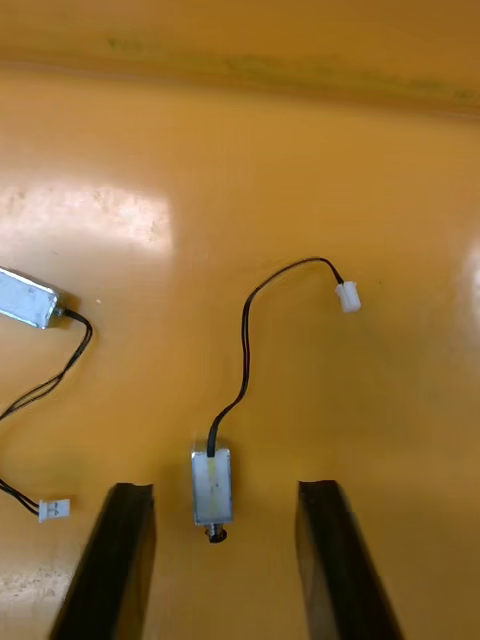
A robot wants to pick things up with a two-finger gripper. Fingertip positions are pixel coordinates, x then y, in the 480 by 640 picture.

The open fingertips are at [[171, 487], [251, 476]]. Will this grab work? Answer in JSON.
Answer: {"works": true}

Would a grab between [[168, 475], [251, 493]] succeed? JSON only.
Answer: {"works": true}

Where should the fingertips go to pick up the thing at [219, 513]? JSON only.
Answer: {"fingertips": [[156, 487], [265, 486]]}

